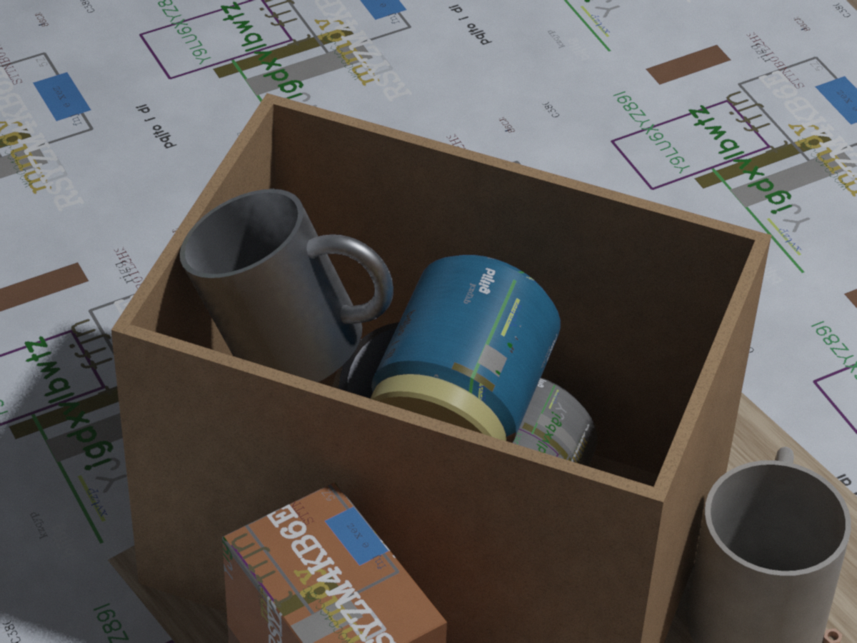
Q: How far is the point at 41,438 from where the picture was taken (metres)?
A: It's about 1.44 meters away.
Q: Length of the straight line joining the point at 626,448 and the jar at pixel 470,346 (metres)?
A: About 0.23 meters.
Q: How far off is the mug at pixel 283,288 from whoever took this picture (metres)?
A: Somewhere near 1.22 meters.
